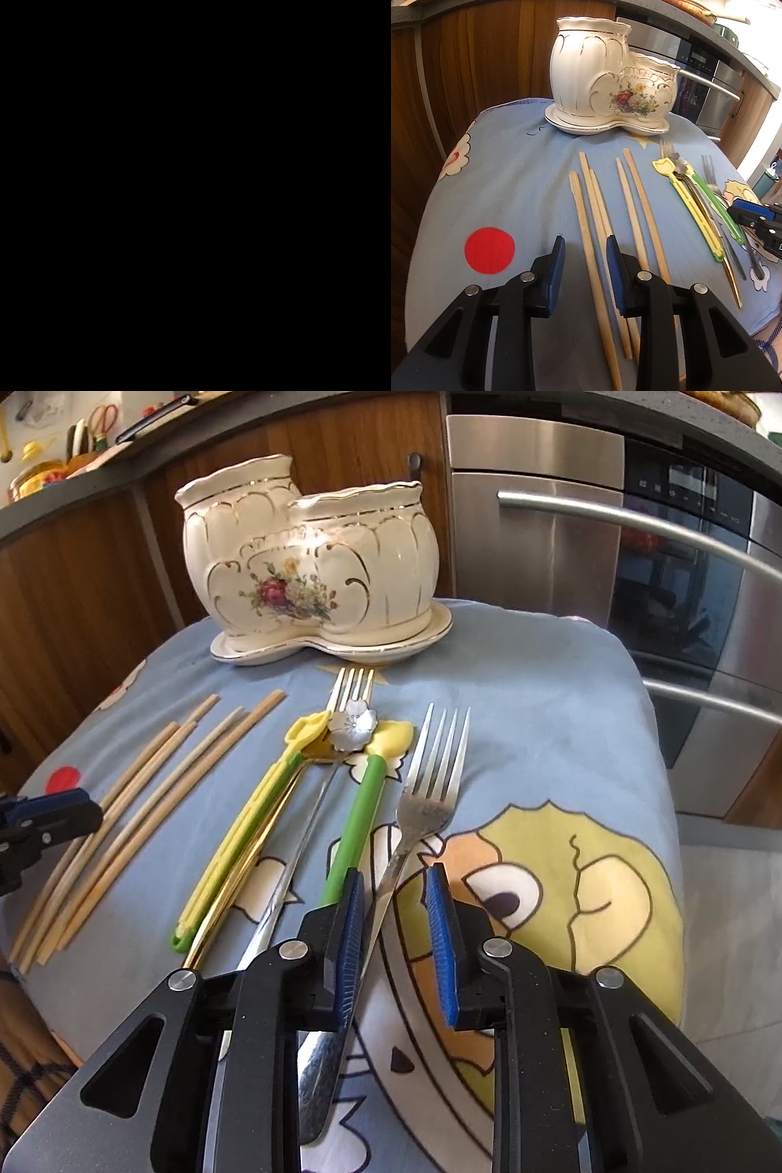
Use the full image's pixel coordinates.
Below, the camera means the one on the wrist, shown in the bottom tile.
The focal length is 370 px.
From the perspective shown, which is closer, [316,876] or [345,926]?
[345,926]

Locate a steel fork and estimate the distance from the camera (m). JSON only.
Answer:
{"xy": [418, 825], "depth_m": 0.147}

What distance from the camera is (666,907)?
0.103m

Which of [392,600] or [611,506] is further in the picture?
[611,506]

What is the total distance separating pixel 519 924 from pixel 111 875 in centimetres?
18.0

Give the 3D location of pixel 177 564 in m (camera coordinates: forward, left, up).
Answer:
(0.456, 0.351, 0.357)

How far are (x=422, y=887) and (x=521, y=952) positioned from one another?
0.192 ft

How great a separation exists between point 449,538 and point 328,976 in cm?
45.4

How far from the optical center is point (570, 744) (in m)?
0.168

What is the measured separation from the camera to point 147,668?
29.0 centimetres

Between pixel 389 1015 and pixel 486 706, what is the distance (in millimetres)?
159

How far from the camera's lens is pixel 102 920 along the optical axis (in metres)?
0.123

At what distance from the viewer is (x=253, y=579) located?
19.3 cm

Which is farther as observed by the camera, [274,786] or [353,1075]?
[274,786]

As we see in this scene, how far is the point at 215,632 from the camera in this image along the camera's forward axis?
0.309 metres

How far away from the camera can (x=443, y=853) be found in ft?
0.450

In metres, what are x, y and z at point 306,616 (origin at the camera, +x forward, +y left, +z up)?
(0.218, 0.055, 0.106)

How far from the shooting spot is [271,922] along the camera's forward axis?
123mm
